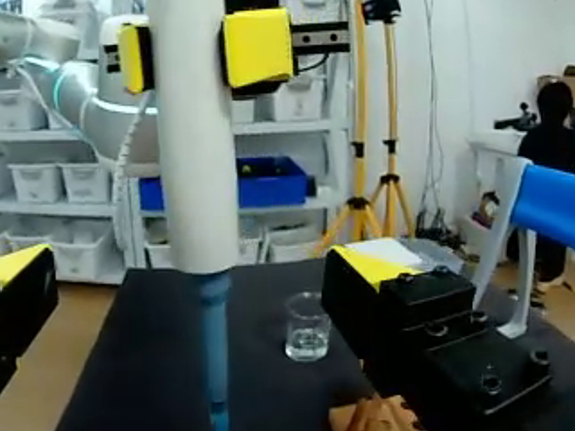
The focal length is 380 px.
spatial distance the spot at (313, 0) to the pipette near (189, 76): 190.6 centimetres
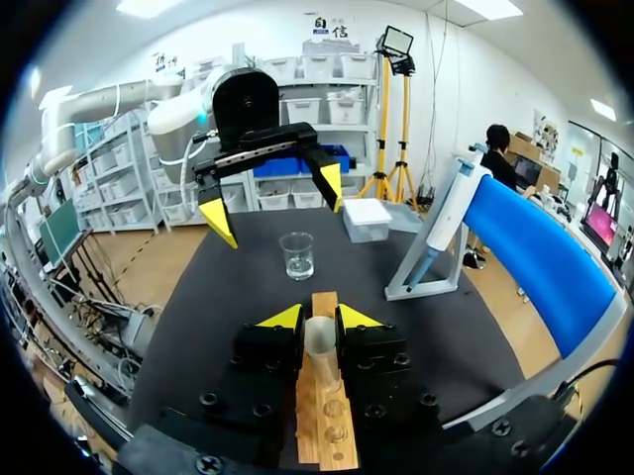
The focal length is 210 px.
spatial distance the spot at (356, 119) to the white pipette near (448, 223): 163.8 centimetres
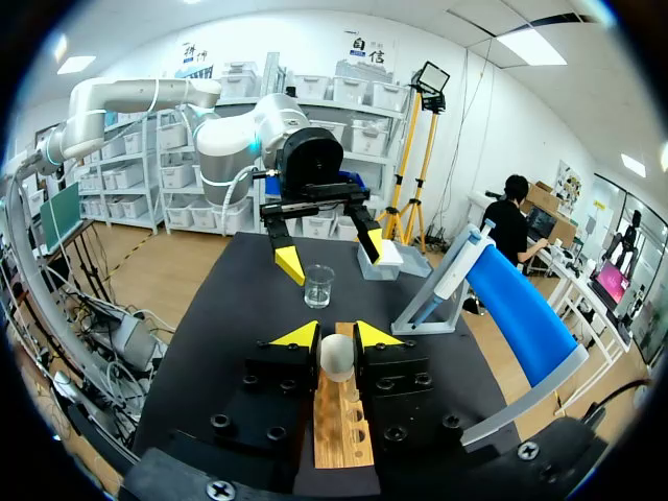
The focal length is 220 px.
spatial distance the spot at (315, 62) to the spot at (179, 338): 245.5 centimetres
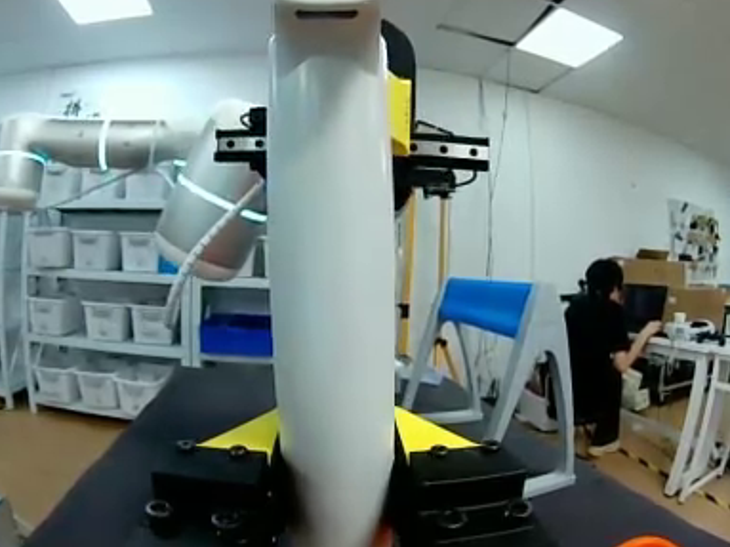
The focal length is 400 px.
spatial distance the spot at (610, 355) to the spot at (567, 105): 253.1 centimetres
